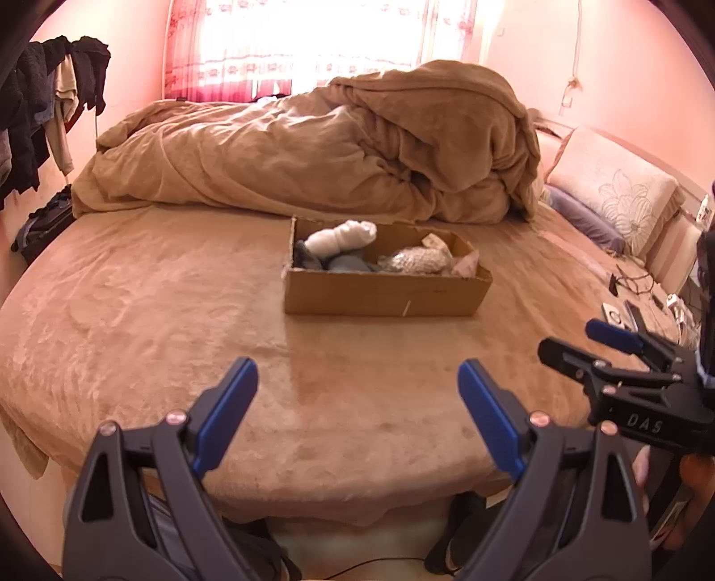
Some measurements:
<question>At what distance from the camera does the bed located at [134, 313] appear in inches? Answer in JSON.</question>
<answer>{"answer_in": 10.4}</answer>
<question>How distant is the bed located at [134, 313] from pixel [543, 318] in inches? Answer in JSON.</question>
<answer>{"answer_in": 23.8}</answer>
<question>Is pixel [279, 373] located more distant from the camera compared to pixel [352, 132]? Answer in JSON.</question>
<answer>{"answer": false}</answer>
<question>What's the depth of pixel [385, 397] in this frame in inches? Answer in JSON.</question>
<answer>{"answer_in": 10.0}</answer>
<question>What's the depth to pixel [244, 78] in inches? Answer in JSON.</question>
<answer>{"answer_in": 74.6}</answer>
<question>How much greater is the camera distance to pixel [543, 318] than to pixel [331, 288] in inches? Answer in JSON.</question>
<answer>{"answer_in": 3.6}</answer>
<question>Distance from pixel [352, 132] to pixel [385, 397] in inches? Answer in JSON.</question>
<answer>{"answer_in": 17.8}</answer>
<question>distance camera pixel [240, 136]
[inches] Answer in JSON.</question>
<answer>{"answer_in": 18.1}</answer>
